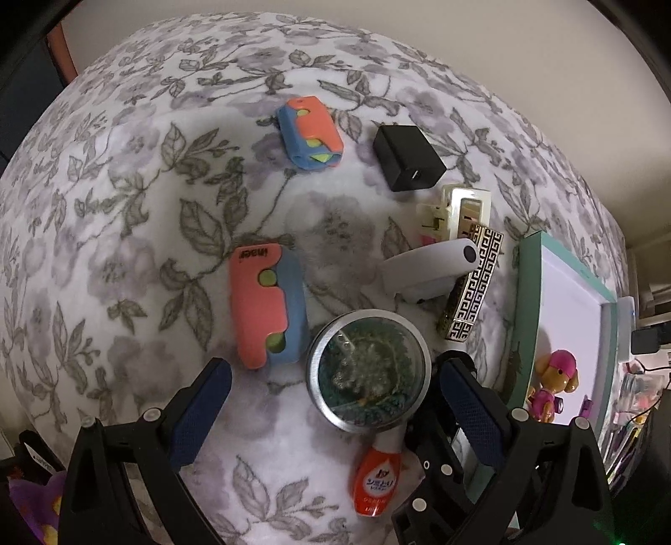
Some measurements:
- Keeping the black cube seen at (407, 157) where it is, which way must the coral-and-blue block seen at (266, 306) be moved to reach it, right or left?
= right
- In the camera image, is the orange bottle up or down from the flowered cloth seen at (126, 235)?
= down
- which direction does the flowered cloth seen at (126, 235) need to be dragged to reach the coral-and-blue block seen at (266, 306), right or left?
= right
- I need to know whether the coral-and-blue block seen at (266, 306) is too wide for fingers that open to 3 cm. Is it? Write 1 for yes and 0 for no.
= 1
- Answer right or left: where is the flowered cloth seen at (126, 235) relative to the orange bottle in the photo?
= left
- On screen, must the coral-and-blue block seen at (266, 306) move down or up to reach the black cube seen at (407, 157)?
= up
